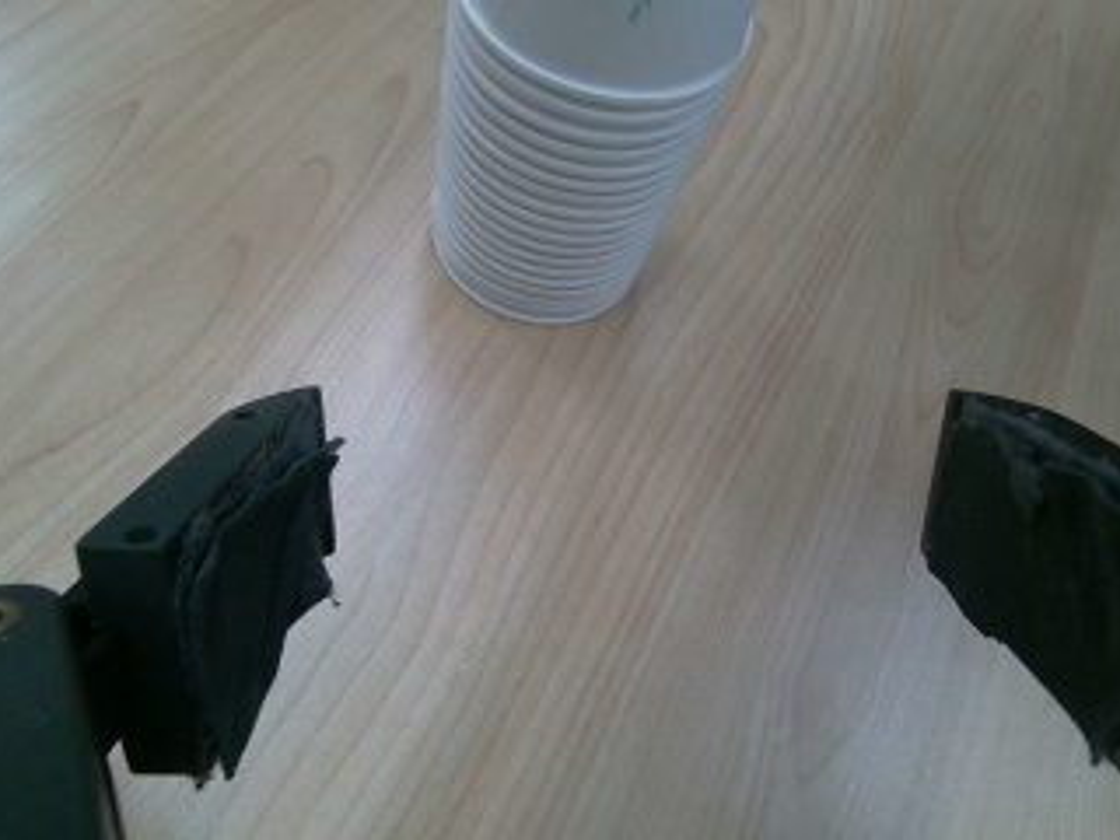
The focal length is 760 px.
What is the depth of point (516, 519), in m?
0.219
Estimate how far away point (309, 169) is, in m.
0.257
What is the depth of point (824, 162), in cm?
30.4
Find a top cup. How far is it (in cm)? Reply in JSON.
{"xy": [638, 50], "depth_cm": 15.7}
